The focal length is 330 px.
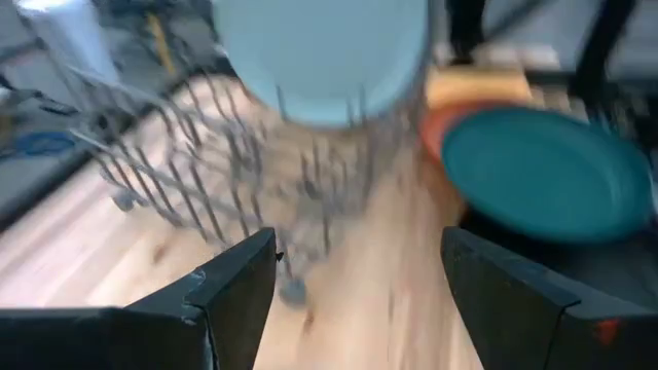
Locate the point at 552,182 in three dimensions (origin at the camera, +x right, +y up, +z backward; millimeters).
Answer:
(237, 6, -354)

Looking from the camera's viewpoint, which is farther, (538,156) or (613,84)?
(613,84)

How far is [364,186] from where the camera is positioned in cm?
42.6

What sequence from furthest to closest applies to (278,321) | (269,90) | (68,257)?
(269,90)
(68,257)
(278,321)

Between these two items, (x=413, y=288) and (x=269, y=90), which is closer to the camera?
(x=413, y=288)

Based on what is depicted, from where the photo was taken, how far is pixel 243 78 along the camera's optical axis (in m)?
0.479

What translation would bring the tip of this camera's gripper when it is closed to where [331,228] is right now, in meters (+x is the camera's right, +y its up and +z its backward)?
(-0.010, -0.027, -0.270)

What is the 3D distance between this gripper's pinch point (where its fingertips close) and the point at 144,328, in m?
0.075

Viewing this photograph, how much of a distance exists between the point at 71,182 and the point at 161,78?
2.529 meters

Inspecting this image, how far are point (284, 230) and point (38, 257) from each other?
0.932ft

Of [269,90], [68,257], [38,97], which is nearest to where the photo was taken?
[68,257]

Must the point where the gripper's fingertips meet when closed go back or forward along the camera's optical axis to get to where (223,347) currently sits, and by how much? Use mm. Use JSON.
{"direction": "back", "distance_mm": 42}

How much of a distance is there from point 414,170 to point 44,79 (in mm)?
3491

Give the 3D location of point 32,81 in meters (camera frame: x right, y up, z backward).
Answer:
(-2.460, 0.876, -2.709)

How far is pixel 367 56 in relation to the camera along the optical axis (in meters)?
0.430

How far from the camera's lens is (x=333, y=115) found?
1.529ft

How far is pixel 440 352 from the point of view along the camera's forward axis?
0.273 metres

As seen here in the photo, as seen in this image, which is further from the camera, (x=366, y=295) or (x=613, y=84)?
(x=613, y=84)

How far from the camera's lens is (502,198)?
0.343 metres

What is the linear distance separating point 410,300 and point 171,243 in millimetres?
270

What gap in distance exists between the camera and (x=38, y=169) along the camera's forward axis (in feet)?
6.054

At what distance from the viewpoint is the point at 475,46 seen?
0.546 m

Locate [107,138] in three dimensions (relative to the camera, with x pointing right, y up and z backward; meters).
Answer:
(-0.369, 0.082, -0.544)

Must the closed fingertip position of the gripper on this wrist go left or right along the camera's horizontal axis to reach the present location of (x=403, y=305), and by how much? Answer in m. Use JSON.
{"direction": "right", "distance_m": 0.056}

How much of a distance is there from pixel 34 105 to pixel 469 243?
10.610 ft

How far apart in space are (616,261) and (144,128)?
0.670m

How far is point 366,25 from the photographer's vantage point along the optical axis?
41.2 cm
